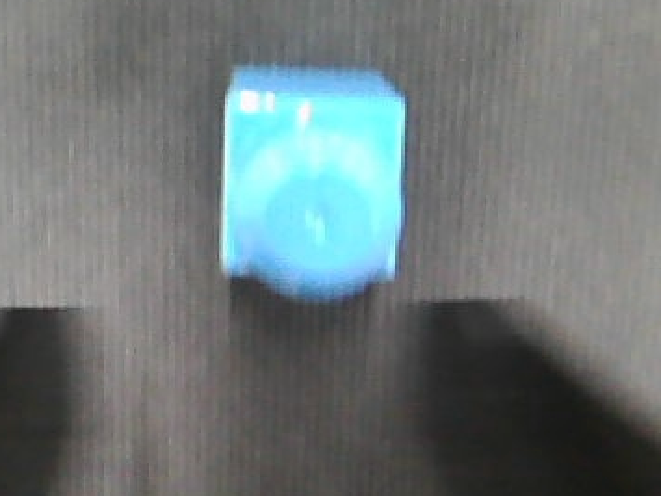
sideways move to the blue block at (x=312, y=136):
right 1.2 centimetres
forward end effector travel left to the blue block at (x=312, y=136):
3.9 centimetres
